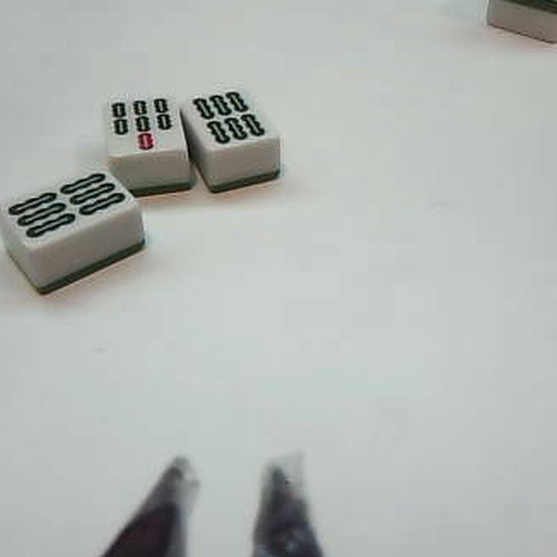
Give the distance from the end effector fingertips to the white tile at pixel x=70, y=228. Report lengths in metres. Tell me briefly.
0.201 m, roughly.
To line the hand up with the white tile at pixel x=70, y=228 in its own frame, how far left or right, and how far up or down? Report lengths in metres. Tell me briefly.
You'd move 0.075 m to the left and 0.068 m down.
